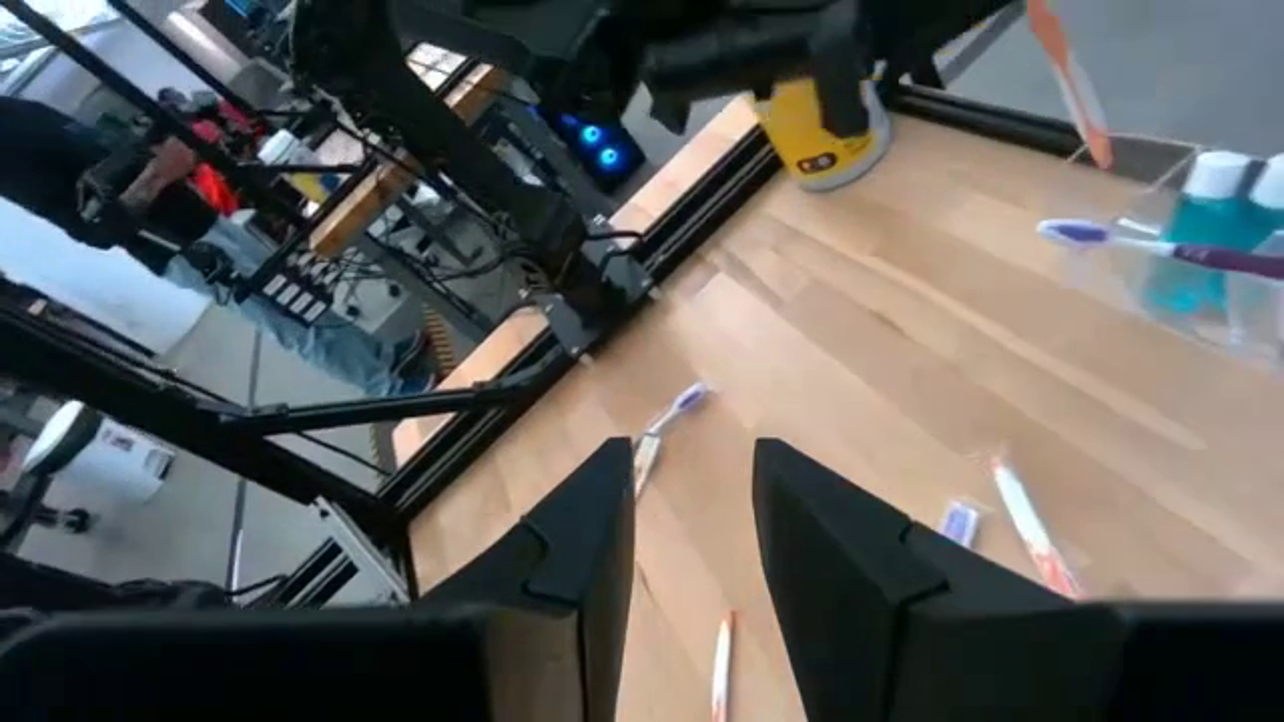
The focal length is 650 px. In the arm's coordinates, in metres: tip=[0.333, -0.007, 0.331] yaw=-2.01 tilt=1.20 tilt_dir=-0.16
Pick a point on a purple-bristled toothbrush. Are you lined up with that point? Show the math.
Purple-bristled toothbrush: at (1246, 263)
Going straight down, the gripper lands: below the picture
Error right in the picture ≈ 0.171 m
Error up in the picture ≈ 0.192 m
Picture right, in the arm's axes = (cos(yaw), sin(yaw)) = (cos(-2.01), sin(-2.01)) = (-0.425, -0.905)
Picture up, in the arm's axes = (-sin(yaw), cos(yaw)) = (0.905, -0.425)
Move = error right · picture right + error up · picture up = 0.171 · (-0.425, -0.905) + 0.192 · (0.905, -0.425) = (0.101, -0.236) m
Target = tip + move = (0.333, -0.007) + (0.101, -0.236) = (0.434, -0.243) m
Distance to move = √(0.101² + (-0.236)²) = 0.257 m
Lined up (within 0.02 m)? 0.257 ≥ 0.02, so no
